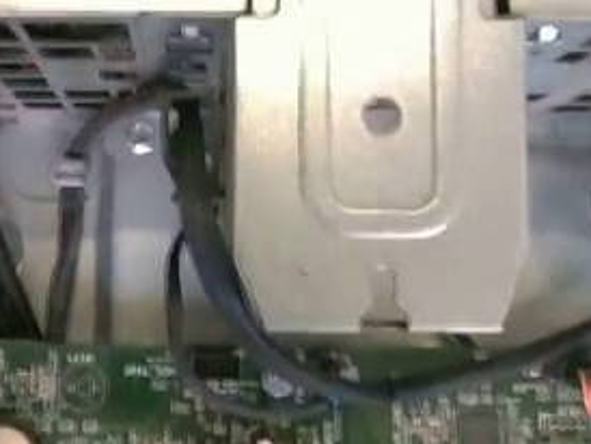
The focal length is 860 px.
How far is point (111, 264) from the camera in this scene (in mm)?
232

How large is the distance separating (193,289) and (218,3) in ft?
0.342

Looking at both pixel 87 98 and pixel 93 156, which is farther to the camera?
pixel 93 156

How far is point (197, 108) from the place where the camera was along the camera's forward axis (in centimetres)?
16.1

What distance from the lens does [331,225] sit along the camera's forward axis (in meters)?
0.143

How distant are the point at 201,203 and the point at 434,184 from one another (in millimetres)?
40

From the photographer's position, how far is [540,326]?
245 millimetres

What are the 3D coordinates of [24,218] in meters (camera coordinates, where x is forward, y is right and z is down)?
(0.232, -0.075, -0.001)

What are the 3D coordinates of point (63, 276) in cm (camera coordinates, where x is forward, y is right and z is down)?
(22.9, -6.3, 1.5)

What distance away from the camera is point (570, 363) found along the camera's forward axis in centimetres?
22.1

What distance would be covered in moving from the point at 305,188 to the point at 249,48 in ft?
0.082

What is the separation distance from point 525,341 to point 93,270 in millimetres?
120

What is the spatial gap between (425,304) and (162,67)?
0.240 ft

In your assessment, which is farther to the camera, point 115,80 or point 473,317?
point 115,80

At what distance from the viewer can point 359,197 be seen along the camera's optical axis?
14.4 cm

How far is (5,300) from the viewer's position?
223 millimetres

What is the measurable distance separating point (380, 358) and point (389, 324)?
0.085 m

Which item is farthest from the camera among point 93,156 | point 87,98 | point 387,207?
point 93,156

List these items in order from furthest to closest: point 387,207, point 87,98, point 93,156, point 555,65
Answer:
point 93,156 → point 87,98 → point 555,65 → point 387,207

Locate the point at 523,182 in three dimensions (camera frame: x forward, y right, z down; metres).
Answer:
(0.148, 0.037, -0.006)

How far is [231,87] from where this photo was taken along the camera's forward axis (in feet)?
0.475

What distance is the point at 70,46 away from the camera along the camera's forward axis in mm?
163
